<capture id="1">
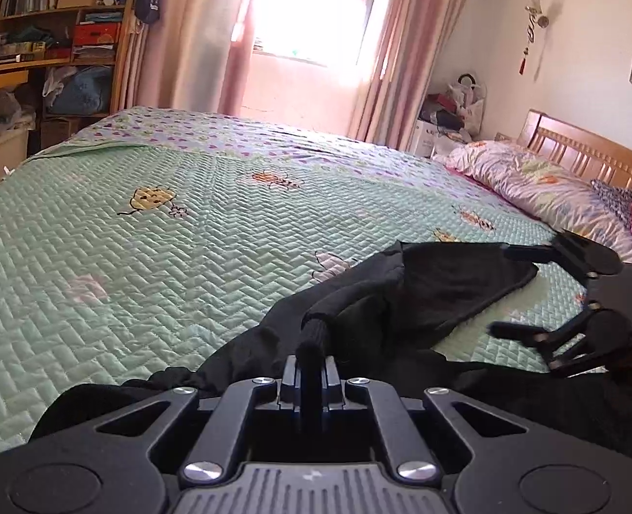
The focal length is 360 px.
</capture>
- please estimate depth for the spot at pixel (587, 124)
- 1.52 m
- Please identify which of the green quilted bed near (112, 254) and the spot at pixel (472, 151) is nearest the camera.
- the green quilted bed near (112, 254)
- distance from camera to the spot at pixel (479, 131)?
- 2.40 m
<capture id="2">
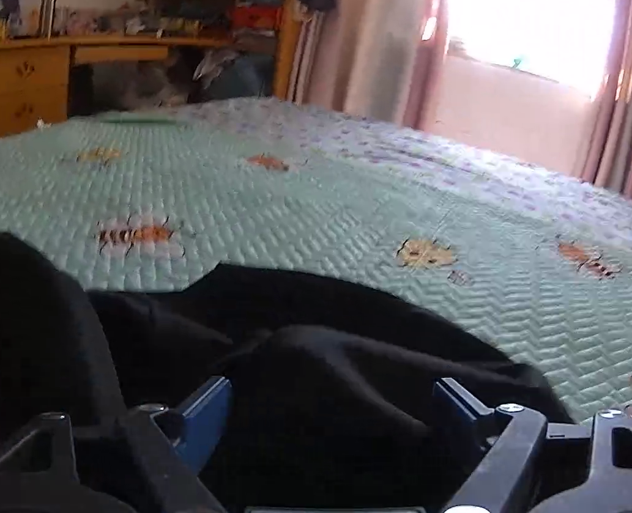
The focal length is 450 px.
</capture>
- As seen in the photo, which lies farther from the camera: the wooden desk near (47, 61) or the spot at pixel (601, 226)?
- the wooden desk near (47, 61)
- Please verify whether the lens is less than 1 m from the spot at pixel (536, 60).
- no
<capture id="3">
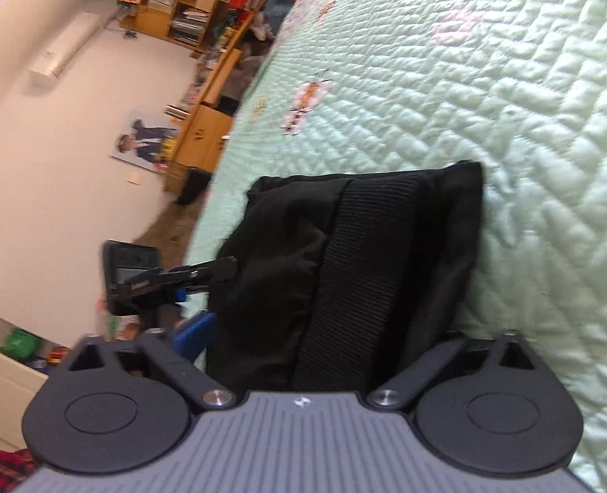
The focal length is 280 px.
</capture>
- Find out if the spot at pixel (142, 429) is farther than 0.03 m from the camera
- yes
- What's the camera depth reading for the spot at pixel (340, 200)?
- 0.15 m
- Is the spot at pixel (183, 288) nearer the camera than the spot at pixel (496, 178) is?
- no
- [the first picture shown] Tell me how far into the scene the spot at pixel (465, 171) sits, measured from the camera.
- 1.67 m
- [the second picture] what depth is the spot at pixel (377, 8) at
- 2.12 m
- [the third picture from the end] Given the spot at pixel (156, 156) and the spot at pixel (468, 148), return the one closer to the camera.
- the spot at pixel (156, 156)
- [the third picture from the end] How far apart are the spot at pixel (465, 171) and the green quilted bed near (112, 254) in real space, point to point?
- 1.67 m
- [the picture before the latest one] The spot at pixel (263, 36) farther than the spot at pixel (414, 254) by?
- 1.62 m
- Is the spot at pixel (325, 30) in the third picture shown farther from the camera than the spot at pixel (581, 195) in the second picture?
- no
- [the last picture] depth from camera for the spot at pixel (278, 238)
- 0.19 m
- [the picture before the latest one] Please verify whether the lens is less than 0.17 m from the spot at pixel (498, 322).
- no
